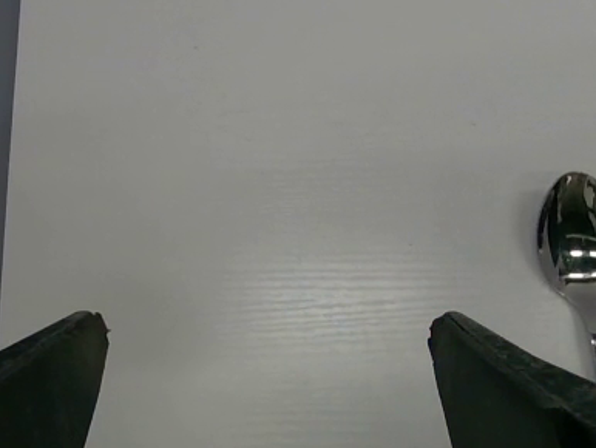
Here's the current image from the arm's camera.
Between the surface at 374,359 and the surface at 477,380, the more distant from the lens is the surface at 374,359.
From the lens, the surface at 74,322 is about 13.2 centimeters away.
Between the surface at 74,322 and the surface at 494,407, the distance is 8.9 centimeters.
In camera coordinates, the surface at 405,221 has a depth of 32.0 centimeters.
